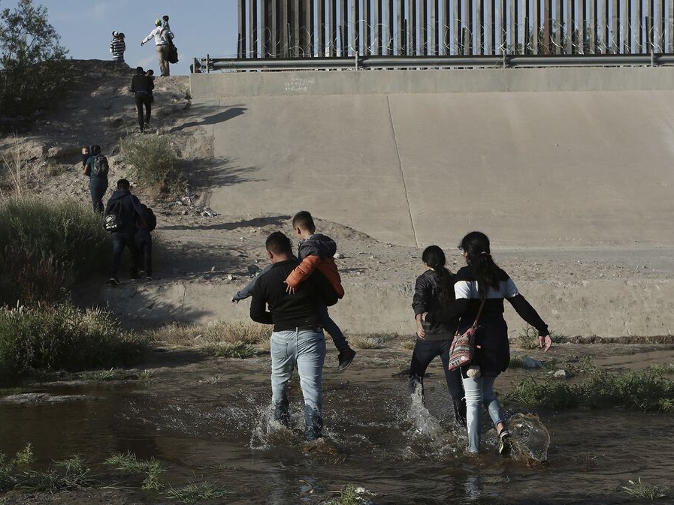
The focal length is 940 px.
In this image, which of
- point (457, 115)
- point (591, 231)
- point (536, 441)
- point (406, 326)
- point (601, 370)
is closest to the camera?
point (536, 441)

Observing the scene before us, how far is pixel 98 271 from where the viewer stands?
14553 millimetres

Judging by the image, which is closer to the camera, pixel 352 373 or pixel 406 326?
pixel 352 373

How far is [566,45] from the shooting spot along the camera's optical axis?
2806 cm

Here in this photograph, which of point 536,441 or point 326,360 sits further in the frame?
point 326,360

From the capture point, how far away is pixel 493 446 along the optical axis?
7063 millimetres

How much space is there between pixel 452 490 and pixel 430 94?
821 inches

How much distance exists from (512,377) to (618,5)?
2103 cm

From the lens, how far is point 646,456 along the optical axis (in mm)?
6749

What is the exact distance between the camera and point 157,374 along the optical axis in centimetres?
1040

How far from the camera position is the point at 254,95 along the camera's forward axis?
2585 centimetres

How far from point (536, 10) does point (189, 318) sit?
18.6m

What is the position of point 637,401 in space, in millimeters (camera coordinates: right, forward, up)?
(2659, 8309, -1323)

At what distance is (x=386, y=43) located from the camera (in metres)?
27.3

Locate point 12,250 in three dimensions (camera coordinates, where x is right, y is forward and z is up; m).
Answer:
(-4.65, 13.33, 0.02)

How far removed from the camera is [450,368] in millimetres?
6668

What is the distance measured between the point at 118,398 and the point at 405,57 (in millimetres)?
19036

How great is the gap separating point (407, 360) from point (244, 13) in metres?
18.7

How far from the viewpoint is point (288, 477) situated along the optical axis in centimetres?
624

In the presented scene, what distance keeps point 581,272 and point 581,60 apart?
539 inches

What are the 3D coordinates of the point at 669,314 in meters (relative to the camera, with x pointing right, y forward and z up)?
(4.64, 13.13, -0.87)

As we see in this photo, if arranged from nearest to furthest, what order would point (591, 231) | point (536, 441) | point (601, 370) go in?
point (536, 441), point (601, 370), point (591, 231)
